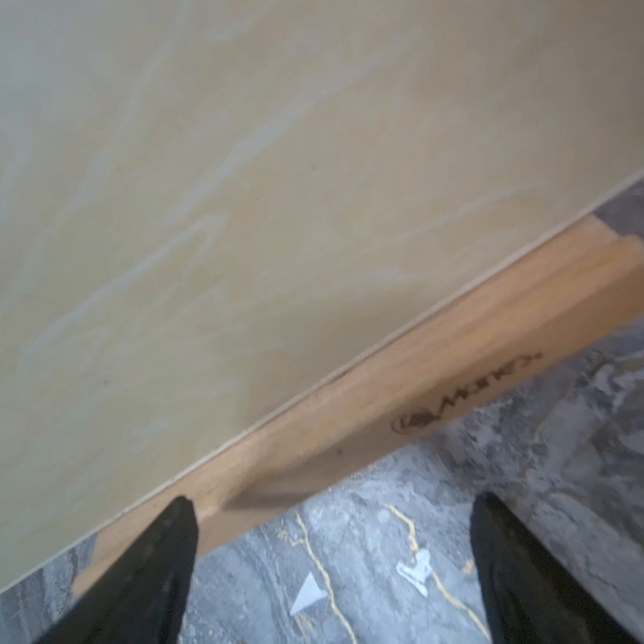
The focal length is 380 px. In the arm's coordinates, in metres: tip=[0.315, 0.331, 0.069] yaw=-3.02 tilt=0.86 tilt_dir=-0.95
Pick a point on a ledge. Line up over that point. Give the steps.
Ledge: pixel (432, 377)
Spot straight below the gripper: (410, 482)
Offset right in the picture ~ 0.028 m
Offset up in the picture ~ 0.032 m
Picture right, in the arm's axes = (cos(yaw), sin(yaw)) = (cos(-3.02), sin(-3.02)) = (-0.993, -0.121)
Picture up, in the arm's axes = (-sin(yaw), cos(yaw)) = (0.121, -0.993)
Move = offset right * picture right + offset up * picture up = 0.028 * (-0.993, -0.121) + 0.032 * (0.121, -0.993) = (-0.024, -0.035) m
Goal = tip + move = (0.315, 0.331) + (-0.024, -0.035) = (0.291, 0.296) m
Distance to move = sqrt((-0.024)**2 + (-0.035)**2) = 0.042 m
Lined up before the move (within 0.02 m)? 0.042 >= 0.02, so no
